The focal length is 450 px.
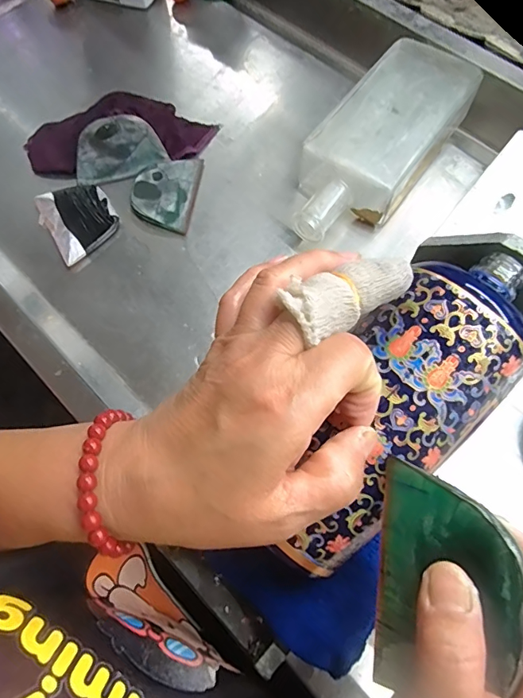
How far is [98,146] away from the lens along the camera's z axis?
0.42 m

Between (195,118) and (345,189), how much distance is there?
185 millimetres

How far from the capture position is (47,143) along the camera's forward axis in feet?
1.45

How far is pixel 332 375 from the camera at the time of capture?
0.17 m

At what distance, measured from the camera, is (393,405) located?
0.20m

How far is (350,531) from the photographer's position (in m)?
0.21

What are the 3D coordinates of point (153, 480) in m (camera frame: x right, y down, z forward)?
(-0.042, 0.051, 0.174)

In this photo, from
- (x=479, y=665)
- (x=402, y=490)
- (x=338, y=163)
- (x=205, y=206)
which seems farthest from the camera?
(x=205, y=206)

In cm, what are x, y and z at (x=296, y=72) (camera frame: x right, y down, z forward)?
(3.8, -29.9, 48.8)

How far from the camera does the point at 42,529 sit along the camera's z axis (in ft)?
0.63

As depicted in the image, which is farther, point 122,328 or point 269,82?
point 269,82

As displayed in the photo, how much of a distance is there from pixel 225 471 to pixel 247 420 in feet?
0.07

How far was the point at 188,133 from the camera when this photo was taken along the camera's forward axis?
44.8 centimetres

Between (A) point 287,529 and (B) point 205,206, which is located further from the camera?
(B) point 205,206

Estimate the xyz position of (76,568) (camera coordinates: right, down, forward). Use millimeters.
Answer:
(-107, 126, 260)

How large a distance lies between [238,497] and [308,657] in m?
0.14

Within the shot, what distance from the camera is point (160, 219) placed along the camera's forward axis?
1.328 ft

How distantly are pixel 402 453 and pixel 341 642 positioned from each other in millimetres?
122

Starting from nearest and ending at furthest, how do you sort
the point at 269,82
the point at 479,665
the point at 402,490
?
1. the point at 479,665
2. the point at 402,490
3. the point at 269,82

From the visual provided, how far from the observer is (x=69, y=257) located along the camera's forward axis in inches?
15.34

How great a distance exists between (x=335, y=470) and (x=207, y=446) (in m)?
0.05

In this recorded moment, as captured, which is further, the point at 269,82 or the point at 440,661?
the point at 269,82

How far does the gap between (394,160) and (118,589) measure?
0.38 metres
